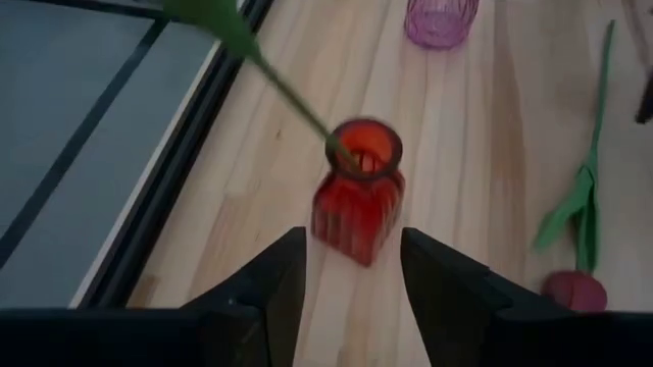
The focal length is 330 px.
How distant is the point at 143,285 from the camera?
244 mm

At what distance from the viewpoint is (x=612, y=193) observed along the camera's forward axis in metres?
0.260

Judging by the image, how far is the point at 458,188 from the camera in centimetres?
26.8

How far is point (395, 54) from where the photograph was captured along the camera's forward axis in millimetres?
336

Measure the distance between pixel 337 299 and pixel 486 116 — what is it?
208 mm

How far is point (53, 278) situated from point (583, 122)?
1490mm

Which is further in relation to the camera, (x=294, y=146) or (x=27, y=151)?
(x=27, y=151)

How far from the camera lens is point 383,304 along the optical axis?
9.10 inches

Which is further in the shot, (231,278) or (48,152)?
(48,152)

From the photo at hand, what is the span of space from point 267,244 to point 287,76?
171 millimetres

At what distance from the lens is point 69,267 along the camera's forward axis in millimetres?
1143

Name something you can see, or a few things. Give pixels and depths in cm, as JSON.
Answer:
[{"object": "red vase", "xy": [356, 208], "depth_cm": 19.4}]

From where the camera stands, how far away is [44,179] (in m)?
1.300

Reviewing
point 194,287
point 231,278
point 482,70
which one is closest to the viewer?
point 231,278

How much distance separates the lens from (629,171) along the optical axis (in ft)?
0.876

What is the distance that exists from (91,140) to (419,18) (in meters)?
1.512

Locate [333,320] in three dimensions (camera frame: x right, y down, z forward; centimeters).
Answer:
(0.3, 9.3, 22.8)

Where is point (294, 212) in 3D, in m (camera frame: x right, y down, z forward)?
(-0.027, 0.021, 0.265)
